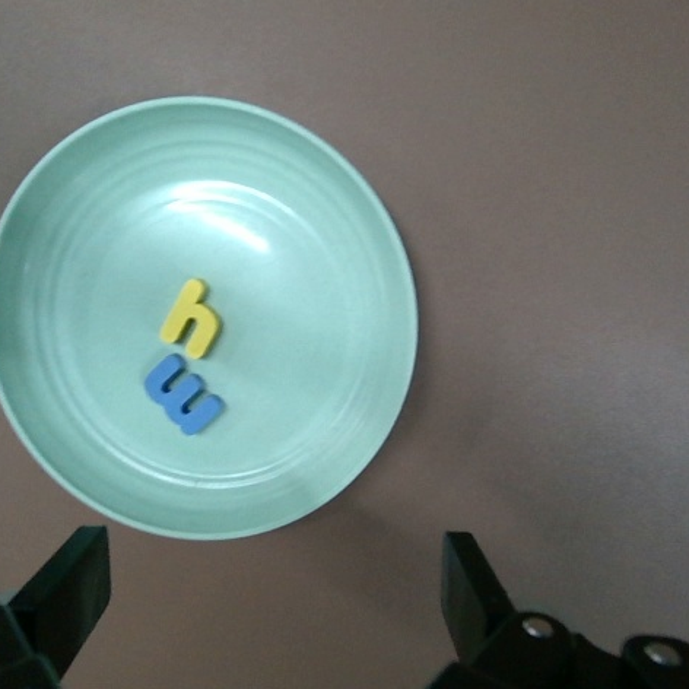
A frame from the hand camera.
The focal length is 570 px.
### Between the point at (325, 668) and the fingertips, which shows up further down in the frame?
the point at (325, 668)

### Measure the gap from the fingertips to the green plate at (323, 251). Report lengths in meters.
0.144 meters

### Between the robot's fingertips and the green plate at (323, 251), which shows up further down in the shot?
the robot's fingertips

